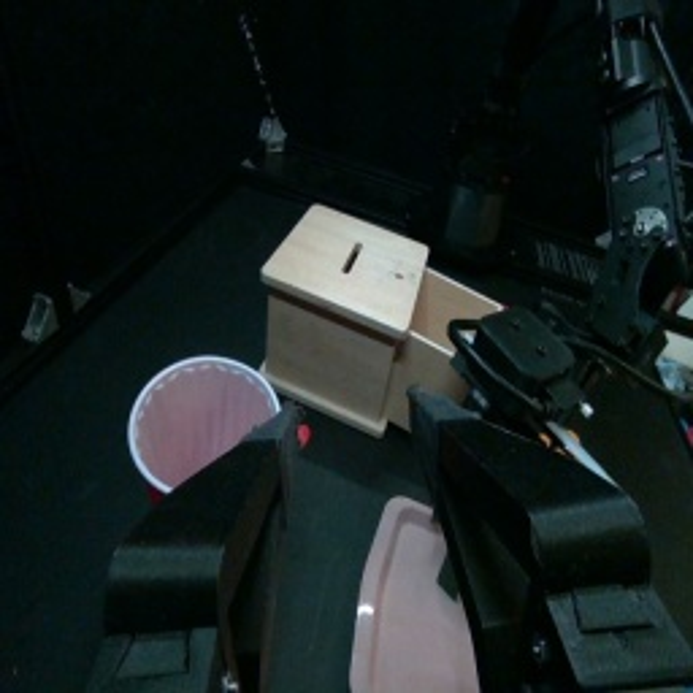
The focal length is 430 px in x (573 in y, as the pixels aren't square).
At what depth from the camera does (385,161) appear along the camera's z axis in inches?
38.80

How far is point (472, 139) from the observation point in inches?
26.55

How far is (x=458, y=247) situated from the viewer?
2.386 feet

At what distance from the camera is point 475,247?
725mm

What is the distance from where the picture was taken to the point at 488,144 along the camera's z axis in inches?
26.19

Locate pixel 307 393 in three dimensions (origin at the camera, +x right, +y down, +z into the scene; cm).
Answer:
(-4.8, 3.9, 49.8)

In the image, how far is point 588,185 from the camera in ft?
2.925

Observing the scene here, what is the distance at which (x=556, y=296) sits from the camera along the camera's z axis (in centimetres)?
73.6

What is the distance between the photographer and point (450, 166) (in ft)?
2.334

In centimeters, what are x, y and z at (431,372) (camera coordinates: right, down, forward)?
(8.7, 1.8, 44.1)

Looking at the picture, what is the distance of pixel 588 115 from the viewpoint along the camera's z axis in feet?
2.752

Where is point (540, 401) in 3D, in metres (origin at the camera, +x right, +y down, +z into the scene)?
(0.123, 0.025, 0.271)
